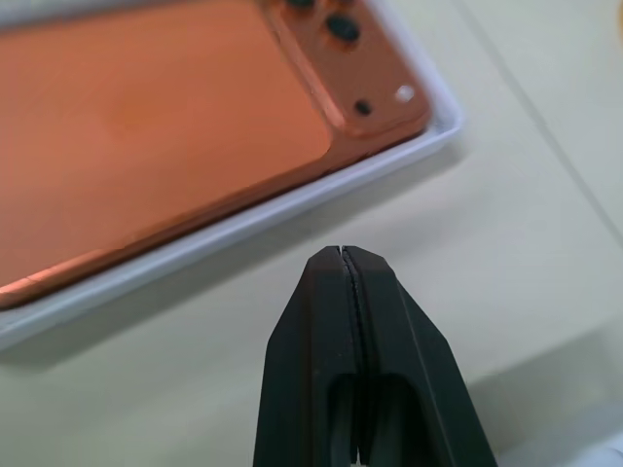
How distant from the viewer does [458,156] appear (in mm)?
175

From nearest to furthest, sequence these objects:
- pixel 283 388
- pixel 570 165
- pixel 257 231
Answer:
pixel 283 388
pixel 257 231
pixel 570 165

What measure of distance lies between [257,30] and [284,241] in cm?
9.3

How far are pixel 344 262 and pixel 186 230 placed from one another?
68 mm

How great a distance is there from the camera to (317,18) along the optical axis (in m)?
0.166

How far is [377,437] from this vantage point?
0.201 feet

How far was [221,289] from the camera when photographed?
130mm

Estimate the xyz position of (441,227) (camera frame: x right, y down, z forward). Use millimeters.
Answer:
(57, -2, 162)

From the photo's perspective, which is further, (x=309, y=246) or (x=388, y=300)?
(x=309, y=246)

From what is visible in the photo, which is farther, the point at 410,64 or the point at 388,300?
the point at 410,64

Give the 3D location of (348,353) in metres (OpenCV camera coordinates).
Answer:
(0.007, 0.019, 0.061)

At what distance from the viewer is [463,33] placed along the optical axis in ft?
0.666

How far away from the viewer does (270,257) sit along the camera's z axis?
0.137 metres

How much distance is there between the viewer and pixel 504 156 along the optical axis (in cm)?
18.3

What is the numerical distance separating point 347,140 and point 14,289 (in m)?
0.124

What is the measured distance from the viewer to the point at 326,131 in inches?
6.11

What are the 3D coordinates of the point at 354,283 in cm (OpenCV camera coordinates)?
(0.9, 1.0, 7.5)

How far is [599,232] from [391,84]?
0.409 ft

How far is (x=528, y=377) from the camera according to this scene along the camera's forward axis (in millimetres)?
150

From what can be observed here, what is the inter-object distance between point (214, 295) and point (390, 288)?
74mm

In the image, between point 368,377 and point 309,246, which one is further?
point 309,246

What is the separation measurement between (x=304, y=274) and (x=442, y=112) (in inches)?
5.13

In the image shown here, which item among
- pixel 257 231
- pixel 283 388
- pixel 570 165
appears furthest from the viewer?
pixel 570 165
